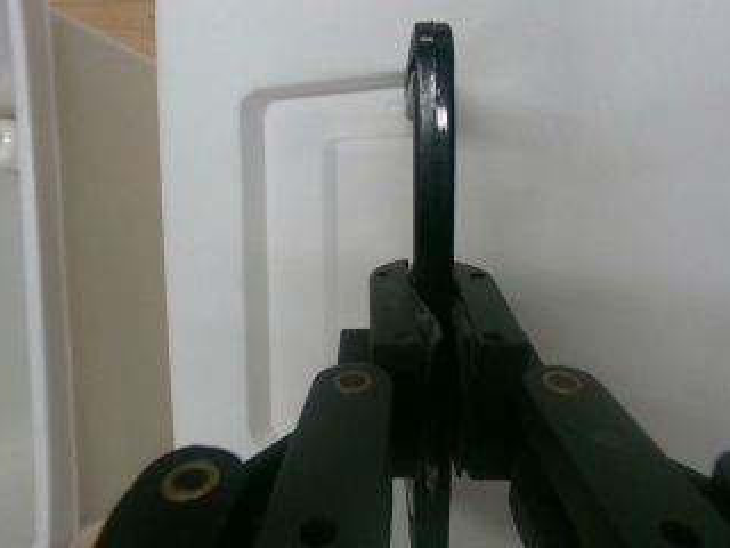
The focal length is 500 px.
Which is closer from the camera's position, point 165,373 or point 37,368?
point 37,368

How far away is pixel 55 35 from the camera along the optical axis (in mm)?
200

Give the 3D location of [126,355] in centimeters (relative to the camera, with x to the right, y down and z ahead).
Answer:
(-10.3, 3.5, 21.9)

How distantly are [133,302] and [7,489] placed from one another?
0.510 feet

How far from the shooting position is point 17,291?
341 millimetres

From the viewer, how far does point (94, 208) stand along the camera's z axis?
0.697 feet

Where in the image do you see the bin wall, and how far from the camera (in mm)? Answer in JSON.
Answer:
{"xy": [39, 229], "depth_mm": 183}

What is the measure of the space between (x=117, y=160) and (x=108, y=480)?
138 millimetres

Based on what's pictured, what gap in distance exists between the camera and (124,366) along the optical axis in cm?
21.8

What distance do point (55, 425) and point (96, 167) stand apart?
0.347 feet

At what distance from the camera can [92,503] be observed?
0.656 feet

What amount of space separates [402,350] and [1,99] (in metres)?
0.34

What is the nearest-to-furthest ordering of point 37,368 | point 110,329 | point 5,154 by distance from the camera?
1. point 37,368
2. point 110,329
3. point 5,154

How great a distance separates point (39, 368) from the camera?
7.11 inches

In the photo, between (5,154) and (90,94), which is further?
(5,154)

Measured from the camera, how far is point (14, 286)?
1.116 ft

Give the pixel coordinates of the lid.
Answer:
(630,206)

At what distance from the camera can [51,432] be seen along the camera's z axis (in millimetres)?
182

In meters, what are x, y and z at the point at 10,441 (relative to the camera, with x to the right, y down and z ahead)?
(-0.229, 0.108, 0.327)
